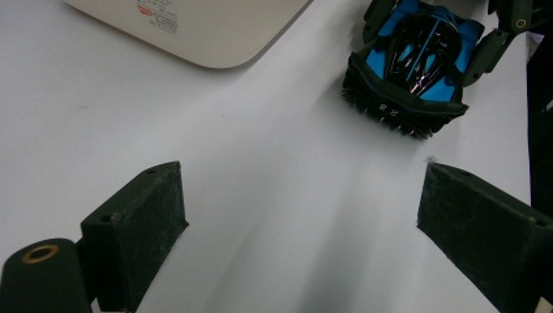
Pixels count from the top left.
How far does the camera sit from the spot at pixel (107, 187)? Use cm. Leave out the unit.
14.1
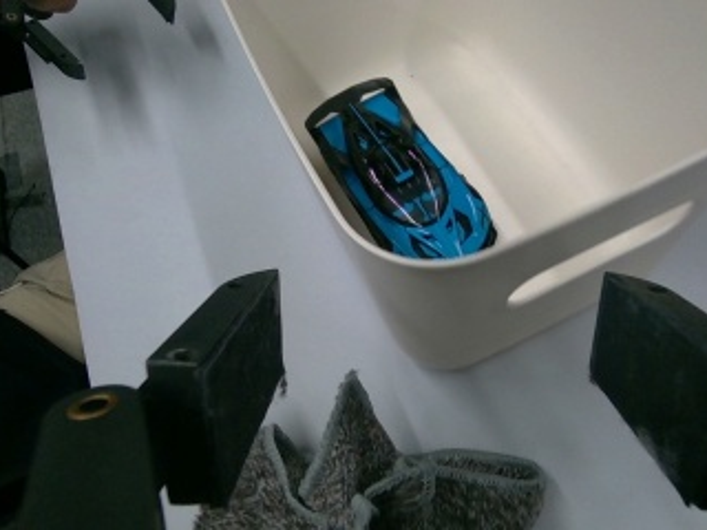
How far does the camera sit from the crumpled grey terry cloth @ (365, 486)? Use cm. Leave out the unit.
20.6
